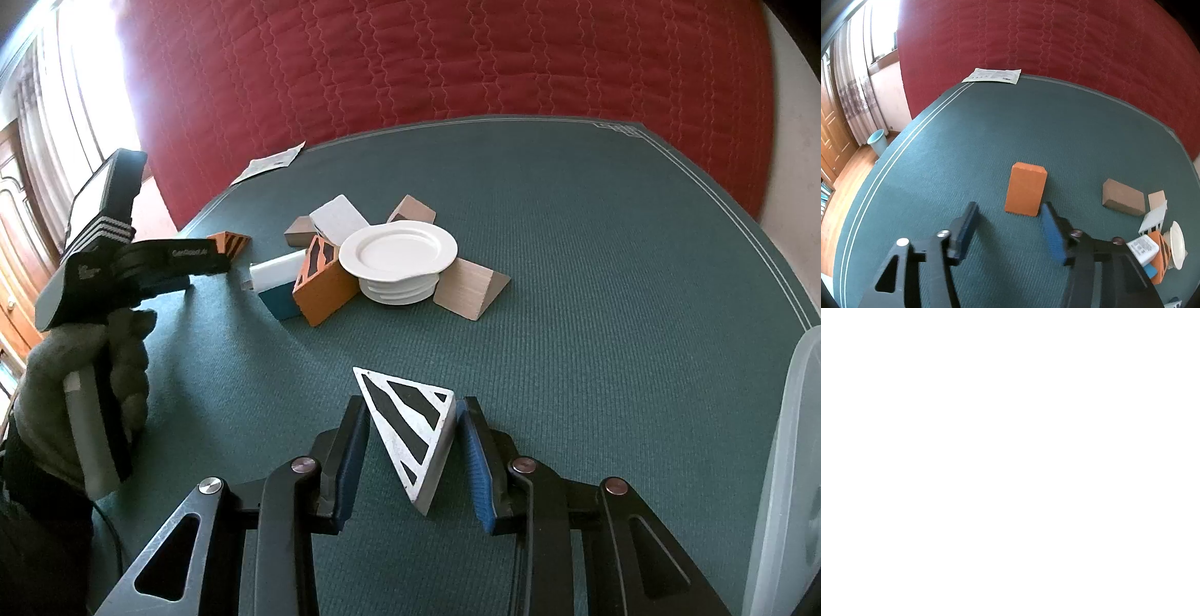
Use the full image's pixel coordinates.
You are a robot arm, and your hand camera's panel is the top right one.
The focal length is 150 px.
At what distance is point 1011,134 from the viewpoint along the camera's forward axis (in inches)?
7.78

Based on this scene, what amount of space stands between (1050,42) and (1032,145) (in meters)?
0.371

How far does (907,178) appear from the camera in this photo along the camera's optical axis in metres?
0.145

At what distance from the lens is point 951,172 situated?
153 millimetres

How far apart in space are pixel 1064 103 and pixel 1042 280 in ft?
0.952

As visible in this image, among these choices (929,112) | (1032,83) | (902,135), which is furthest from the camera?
(1032,83)

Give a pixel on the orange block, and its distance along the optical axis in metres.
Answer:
(1025, 189), 0.117 metres

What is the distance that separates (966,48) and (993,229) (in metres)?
0.529

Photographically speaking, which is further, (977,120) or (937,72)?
(937,72)

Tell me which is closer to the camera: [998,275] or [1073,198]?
[998,275]

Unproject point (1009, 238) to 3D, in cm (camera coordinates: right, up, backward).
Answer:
(-0.1, -6.9, -10.8)

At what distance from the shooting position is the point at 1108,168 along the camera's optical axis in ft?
0.532

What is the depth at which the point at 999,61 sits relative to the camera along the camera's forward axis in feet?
1.344

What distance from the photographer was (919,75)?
48.4cm

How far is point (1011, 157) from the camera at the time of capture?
6.65 inches

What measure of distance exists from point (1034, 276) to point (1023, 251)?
0.079 feet

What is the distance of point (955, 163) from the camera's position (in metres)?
0.162

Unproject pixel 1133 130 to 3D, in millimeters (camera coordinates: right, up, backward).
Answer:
(267, 57, -234)
